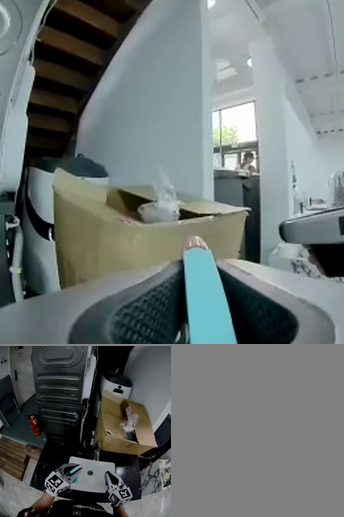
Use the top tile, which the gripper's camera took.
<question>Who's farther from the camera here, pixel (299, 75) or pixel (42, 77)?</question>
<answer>pixel (299, 75)</answer>
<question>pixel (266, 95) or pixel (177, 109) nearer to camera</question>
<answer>pixel (177, 109)</answer>
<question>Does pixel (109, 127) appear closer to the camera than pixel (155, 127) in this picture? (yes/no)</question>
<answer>no</answer>
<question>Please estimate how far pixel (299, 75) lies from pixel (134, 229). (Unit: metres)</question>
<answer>3.35 m</answer>
